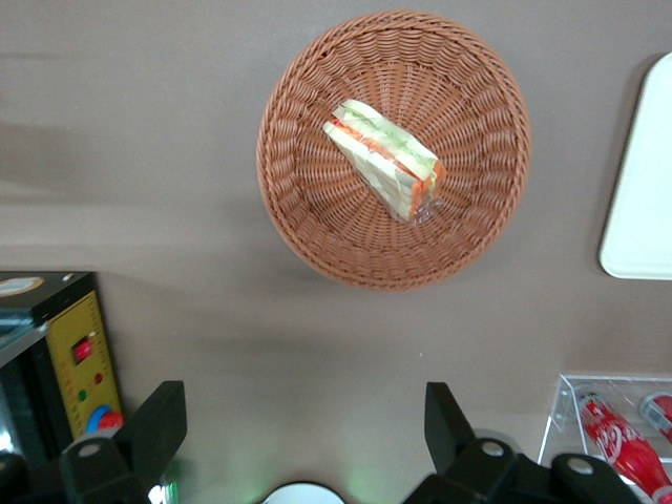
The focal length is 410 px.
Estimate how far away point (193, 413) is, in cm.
61.7
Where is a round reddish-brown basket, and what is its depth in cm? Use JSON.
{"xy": [305, 231], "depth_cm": 48.2}
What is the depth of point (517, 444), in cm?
61.9
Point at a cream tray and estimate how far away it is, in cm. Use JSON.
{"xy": [641, 189], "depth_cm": 49.1}
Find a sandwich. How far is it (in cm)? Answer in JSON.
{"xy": [383, 158], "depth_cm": 38.8}
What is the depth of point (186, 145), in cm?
48.9
